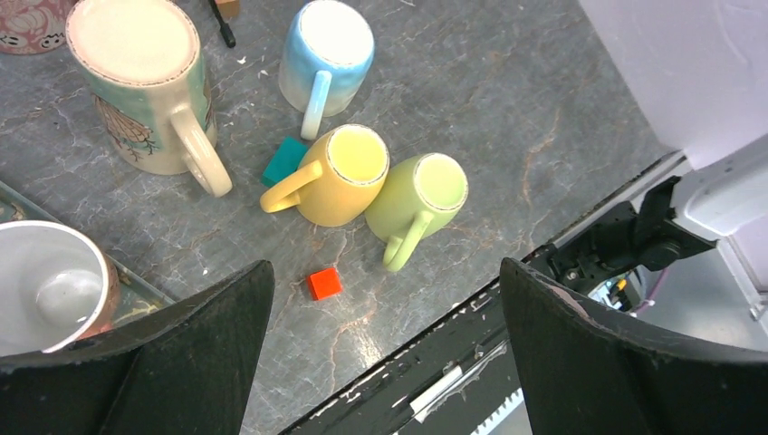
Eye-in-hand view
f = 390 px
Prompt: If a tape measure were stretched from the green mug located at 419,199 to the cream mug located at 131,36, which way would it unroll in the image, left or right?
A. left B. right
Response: A

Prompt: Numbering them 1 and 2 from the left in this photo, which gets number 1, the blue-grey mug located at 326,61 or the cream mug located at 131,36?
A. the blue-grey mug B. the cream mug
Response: B

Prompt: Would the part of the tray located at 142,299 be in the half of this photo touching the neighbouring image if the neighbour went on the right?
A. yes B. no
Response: B

